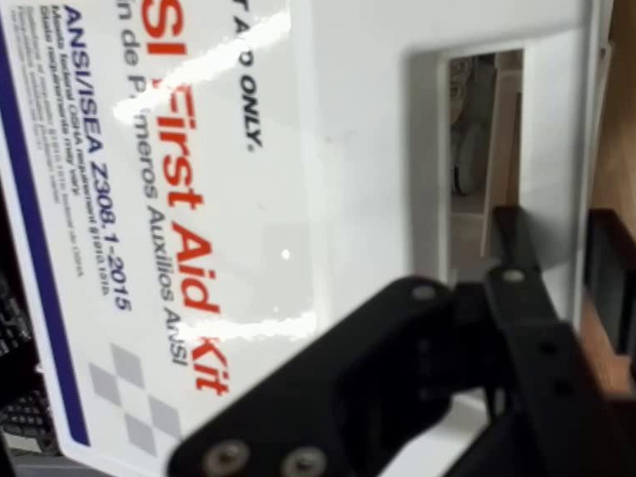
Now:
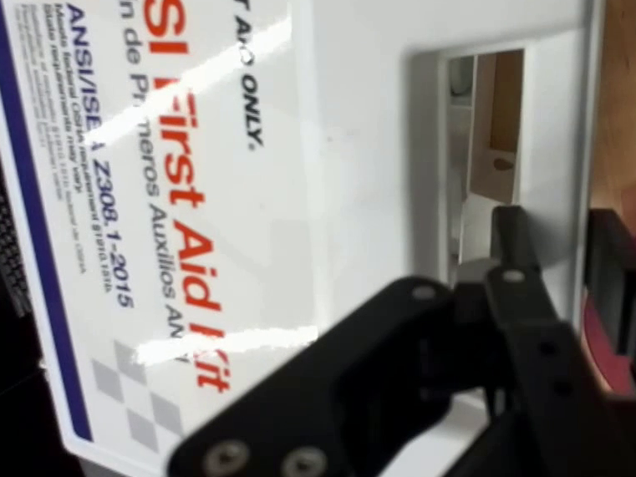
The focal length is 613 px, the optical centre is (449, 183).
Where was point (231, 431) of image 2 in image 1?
on the gripper
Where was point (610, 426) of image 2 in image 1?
on the gripper
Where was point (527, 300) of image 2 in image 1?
on the gripper
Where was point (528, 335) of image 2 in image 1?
on the gripper
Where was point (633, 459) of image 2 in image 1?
on the gripper
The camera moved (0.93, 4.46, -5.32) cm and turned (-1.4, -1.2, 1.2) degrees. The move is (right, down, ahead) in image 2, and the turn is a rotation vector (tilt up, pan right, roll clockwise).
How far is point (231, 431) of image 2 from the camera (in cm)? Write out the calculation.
Same point in image 1: it moves with the camera, so can't triangulate
Depth: about 8.4 cm
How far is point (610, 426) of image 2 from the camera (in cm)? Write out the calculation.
Same point in image 1: it moves with the camera, so can't triangulate
Depth: about 7.8 cm
